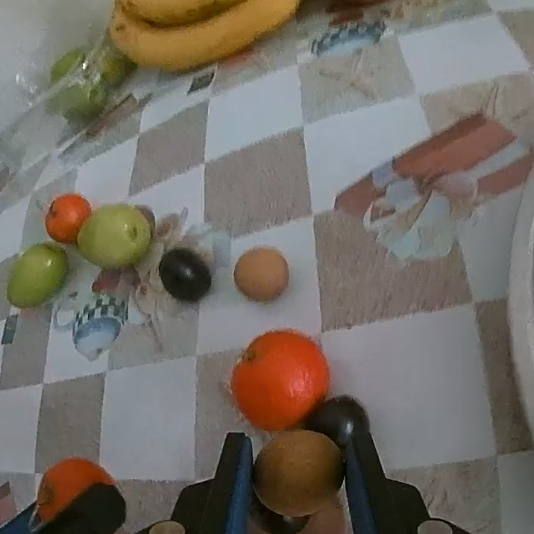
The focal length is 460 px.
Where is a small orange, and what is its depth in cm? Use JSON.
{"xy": [280, 374], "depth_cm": 16.7}
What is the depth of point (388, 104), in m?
0.23
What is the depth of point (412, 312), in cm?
18.8
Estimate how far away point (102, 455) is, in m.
0.23
